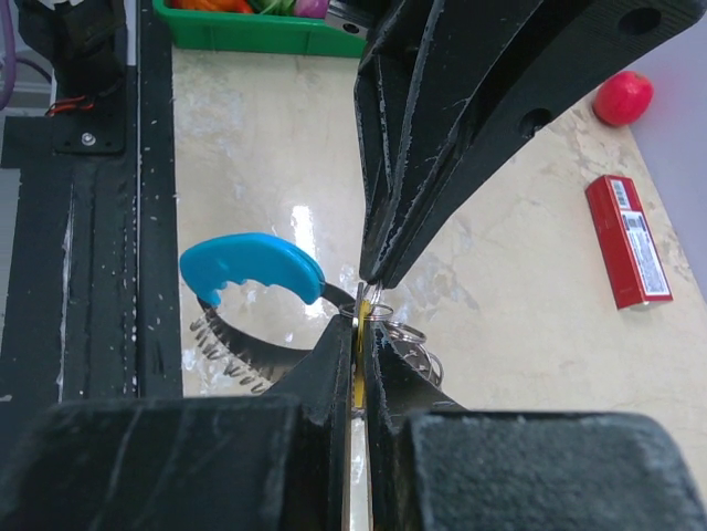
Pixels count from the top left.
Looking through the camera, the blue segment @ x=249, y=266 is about 6 inches away.
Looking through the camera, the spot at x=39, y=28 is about 16 inches away.
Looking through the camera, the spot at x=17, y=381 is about 15 inches away.
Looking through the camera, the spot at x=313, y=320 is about 19 inches away.
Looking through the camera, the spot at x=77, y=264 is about 17 inches away.
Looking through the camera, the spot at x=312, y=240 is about 20 inches away.
